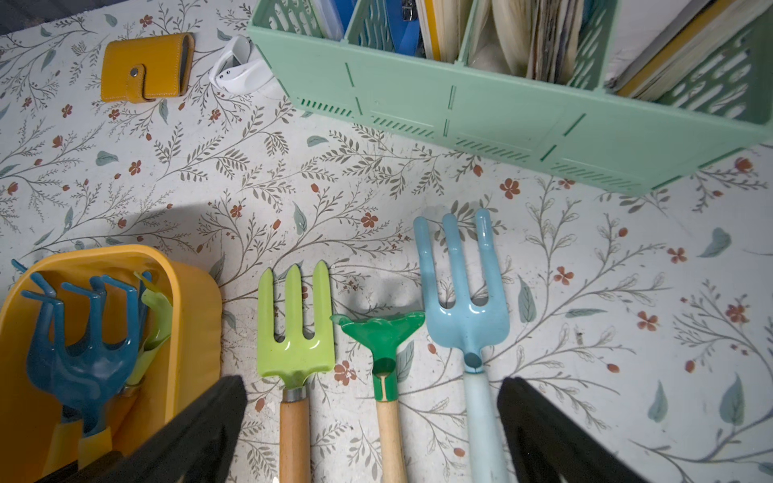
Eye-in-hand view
How far does the light blue fork at 468,327 lie from the point of view of this shot? In m, please. Digits only. 0.218
Is the light blue fork at 468,327 left or right of the gripper, and by how much? In m, please. right 0.074
